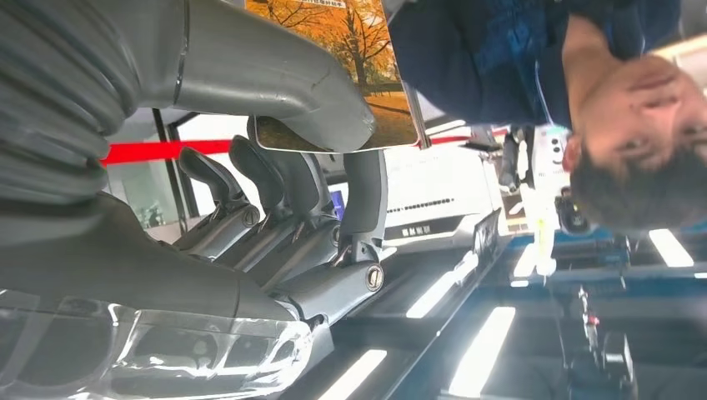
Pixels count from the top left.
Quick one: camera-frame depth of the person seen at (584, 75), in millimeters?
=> 529
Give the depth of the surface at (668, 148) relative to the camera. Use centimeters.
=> 42.2
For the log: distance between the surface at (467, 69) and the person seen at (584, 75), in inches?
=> 6.7
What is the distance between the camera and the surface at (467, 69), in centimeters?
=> 55.4
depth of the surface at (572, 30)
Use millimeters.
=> 549
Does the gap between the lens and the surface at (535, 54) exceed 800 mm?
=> No.
